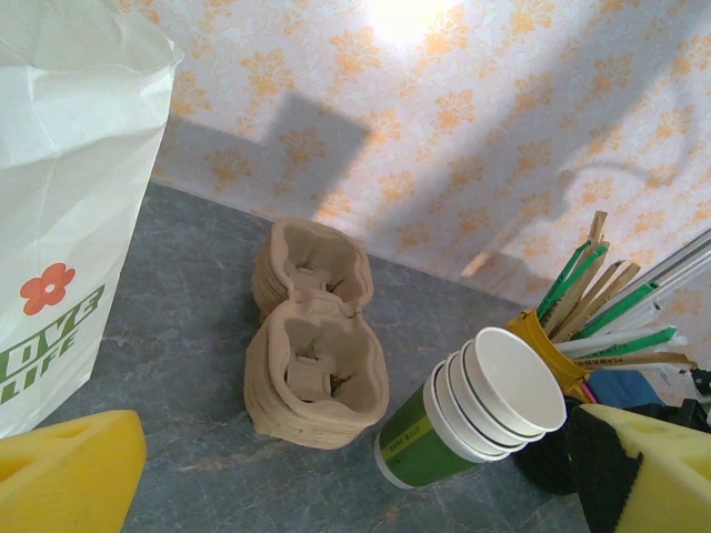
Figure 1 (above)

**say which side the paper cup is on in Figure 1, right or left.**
Right

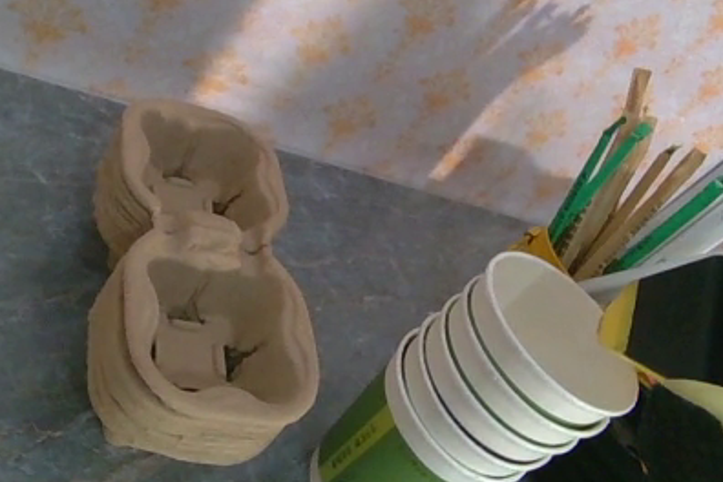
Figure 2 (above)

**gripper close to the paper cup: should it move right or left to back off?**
Left

